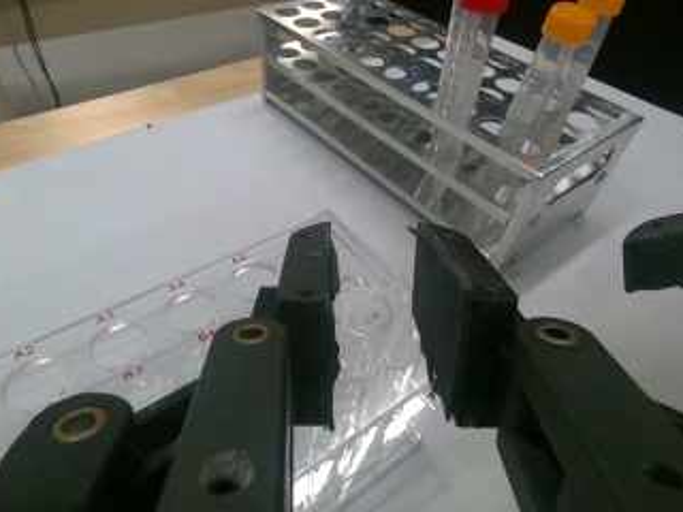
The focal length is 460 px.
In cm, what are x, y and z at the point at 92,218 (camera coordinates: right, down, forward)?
(-15.1, -2.3, 27.6)

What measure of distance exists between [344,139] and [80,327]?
22.7 cm

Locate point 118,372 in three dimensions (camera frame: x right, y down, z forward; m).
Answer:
(-0.066, 0.034, 0.134)

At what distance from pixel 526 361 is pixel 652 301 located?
24.6 centimetres

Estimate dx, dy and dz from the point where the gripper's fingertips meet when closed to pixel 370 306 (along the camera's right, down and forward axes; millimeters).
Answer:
(4, 15, 46)

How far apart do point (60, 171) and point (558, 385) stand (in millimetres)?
334

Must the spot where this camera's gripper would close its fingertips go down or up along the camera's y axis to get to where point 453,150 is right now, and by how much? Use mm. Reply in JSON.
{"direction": "up", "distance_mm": 60}

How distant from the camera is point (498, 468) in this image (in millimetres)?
193

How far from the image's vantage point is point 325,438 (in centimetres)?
13.2

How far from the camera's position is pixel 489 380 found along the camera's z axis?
8.2cm

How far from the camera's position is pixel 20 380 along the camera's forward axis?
0.129 m

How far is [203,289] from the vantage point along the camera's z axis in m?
0.158

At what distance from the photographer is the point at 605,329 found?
0.818ft

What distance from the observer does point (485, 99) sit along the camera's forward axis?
0.860 ft

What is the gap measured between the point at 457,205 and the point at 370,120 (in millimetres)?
80

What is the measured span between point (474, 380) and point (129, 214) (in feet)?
0.839

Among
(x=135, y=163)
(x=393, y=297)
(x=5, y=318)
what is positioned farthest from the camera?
(x=135, y=163)

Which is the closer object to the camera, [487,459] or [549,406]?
[549,406]

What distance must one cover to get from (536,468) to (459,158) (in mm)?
207

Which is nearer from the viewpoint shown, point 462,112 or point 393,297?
point 393,297

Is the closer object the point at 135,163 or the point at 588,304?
the point at 588,304

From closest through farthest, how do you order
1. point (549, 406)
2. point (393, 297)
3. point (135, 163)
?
point (549, 406) → point (393, 297) → point (135, 163)

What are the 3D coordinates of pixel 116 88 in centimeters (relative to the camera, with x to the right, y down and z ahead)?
(-87.9, -65.5, 177.2)

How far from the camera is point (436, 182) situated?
0.904ft

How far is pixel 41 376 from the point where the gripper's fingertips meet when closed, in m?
0.101

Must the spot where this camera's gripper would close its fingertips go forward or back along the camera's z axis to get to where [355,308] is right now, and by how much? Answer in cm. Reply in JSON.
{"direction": "forward", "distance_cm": 4.5}

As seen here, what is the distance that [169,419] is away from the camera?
0.226 ft
